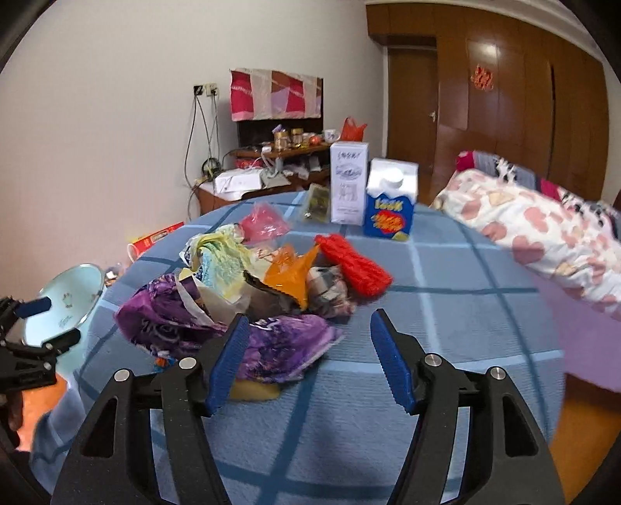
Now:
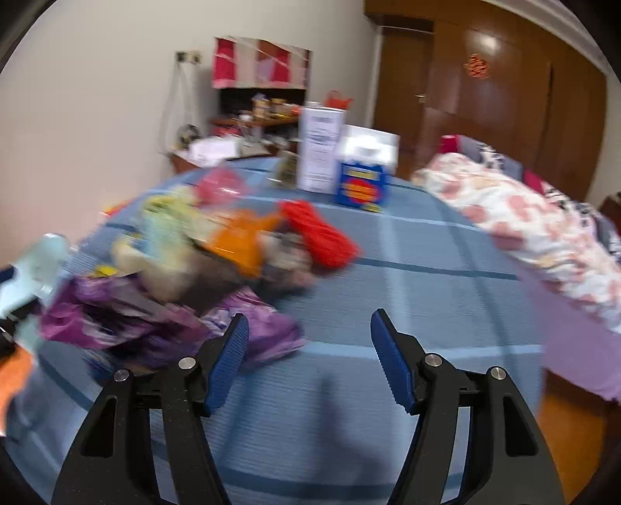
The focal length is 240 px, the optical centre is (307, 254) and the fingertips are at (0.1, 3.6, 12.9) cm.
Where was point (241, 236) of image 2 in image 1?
[286, 271]
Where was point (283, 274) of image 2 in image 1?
[325, 303]
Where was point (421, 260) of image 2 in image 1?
[448, 283]
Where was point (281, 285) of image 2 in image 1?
[324, 313]
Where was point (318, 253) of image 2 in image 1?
[354, 282]
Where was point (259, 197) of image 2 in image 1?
[296, 233]
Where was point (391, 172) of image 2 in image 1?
[414, 200]
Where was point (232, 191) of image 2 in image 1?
[271, 228]
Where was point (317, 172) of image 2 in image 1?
[347, 205]
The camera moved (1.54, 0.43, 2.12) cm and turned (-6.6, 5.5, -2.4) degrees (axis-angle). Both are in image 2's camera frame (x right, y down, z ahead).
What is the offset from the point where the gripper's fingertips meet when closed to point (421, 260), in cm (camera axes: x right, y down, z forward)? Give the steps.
Match in image 1: (448, 283)
Lens distortion: too large to triangulate
Depth: about 24.9 cm
Right of the camera: about 12.8 cm
Down from the camera: about 0.6 cm
Offset = (right, down, depth) - fingertips = (12.8, 0.6, 24.9) - (0.1, 3.6, 12.9) = (12.7, -3.0, 12.0) cm
Would the fingertips close on that exact spot? no
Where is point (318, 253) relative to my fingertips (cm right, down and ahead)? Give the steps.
Match in image 1: (354, 282)
Lens distortion: too large to triangulate
Depth: about 22.1 cm
Right of the camera = (x - centre x) * depth / focal length = (318 - 307) * 22.1 / 240 = 1.0 cm
Down from the camera = (y - centre y) * depth / focal length = (253 - 254) * 22.1 / 240 = -0.1 cm
Offset = (right, down, depth) - fingertips = (1.0, -0.1, 22.1) - (0.1, 3.6, 12.9) = (0.9, -3.7, 9.2) cm
Would the fingertips close on that exact spot? no
